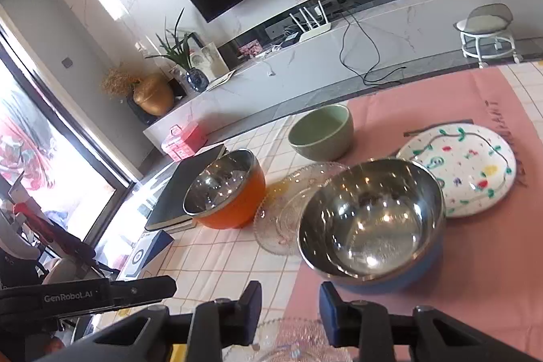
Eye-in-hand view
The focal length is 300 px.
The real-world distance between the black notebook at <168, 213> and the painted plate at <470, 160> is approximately 50 cm.
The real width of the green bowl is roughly 9 cm.
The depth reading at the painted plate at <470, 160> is 29 cm.
